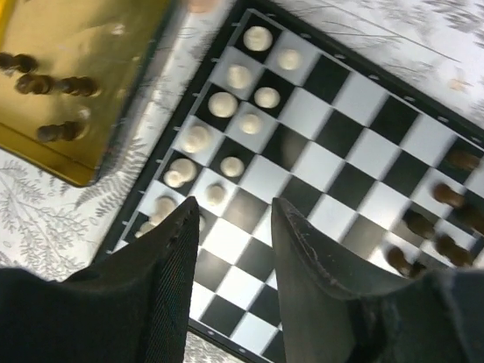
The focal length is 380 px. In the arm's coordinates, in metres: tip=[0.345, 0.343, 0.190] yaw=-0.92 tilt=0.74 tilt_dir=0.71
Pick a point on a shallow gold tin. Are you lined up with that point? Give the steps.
Shallow gold tin: at (65, 3)
Spot straight below the gripper: (249, 152)
Offset right in the image ≈ -0.152 m
Offset up in the image ≈ 0.125 m
Image right, in the arm's axes = (cos(yaw), sin(yaw)) = (cos(-0.92), sin(-0.92)) = (0.606, -0.796)
Image up, in the arm's axes = (-sin(yaw), cos(yaw)) = (0.796, 0.606)
Move = offset right × image right + offset up × image up = -0.152 × (0.606, -0.796) + 0.125 × (0.796, 0.606) = (0.007, 0.197) m
Goal = tip + move = (0.345, 0.343) + (0.007, 0.197) = (0.352, 0.540) m
Distance to move = √(0.007² + 0.197²) = 0.197 m
Lined up (within 0.02 m)? 0.197 ≥ 0.02, so no
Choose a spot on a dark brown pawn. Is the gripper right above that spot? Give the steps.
Dark brown pawn: at (21, 62)
Spot straight below the gripper: (249, 152)
Offset right in the image ≈ -0.187 m
Offset up in the image ≈ 0.076 m
Image right, in the arm's axes = (cos(yaw), sin(yaw)) = (cos(-0.92), sin(-0.92)) = (0.606, -0.796)
Image up, in the arm's axes = (-sin(yaw), cos(yaw)) = (0.796, 0.606)
Move = offset right × image right + offset up × image up = -0.187 × (0.606, -0.796) + 0.076 × (0.796, 0.606) = (-0.053, 0.195) m
Goal = tip + move = (0.345, 0.343) + (-0.053, 0.195) = (0.292, 0.538) m
Distance to move = √((-0.053)² + 0.195²) = 0.202 m
Lined up (within 0.02 m)? 0.202 ≥ 0.02, so no
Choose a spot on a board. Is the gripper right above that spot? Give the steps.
Board: at (353, 141)
Spot straight below the gripper: (249, 152)
Offset right in the image ≈ 0.084 m
Offset up in the image ≈ 0.009 m
Image right, in the arm's axes = (cos(yaw), sin(yaw)) = (cos(-0.92), sin(-0.92)) = (0.606, -0.796)
Image up, in the arm's axes = (-sin(yaw), cos(yaw)) = (0.796, 0.606)
Move = offset right × image right + offset up × image up = 0.084 × (0.606, -0.796) + 0.009 × (0.796, 0.606) = (0.058, -0.061) m
Goal = tip + move = (0.345, 0.343) + (0.058, -0.061) = (0.403, 0.282) m
Distance to move = √(0.058² + (-0.061)²) = 0.084 m
Lined up (within 0.02 m)? 0.084 ≥ 0.02, so no
